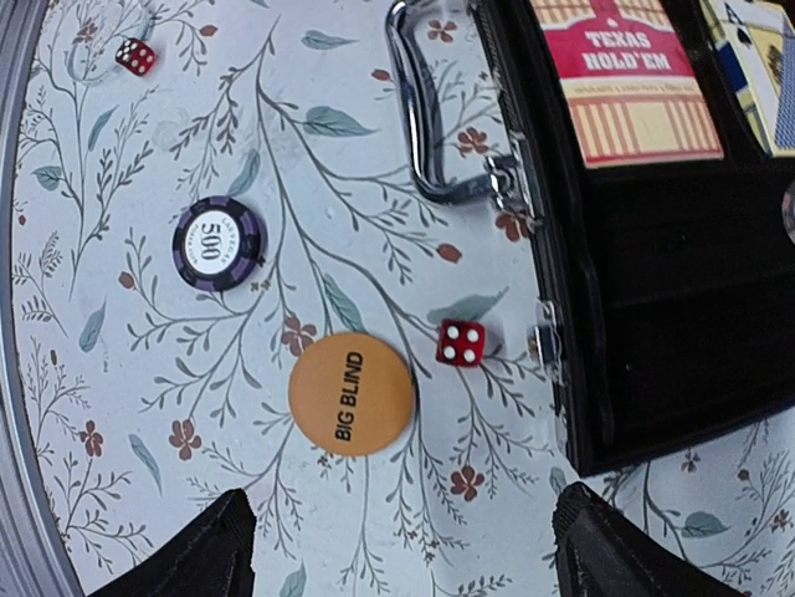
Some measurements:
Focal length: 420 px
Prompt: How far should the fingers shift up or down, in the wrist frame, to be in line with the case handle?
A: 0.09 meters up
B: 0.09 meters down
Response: A: 0.09 meters up

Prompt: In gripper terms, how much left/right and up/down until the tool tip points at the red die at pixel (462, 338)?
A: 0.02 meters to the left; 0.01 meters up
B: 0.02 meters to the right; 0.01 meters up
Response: B: 0.02 meters to the right; 0.01 meters up

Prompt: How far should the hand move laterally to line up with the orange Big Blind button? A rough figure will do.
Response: 0.02 meters to the left.

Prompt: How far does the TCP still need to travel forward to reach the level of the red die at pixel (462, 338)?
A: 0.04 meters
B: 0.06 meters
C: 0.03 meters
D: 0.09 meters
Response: B: 0.06 meters

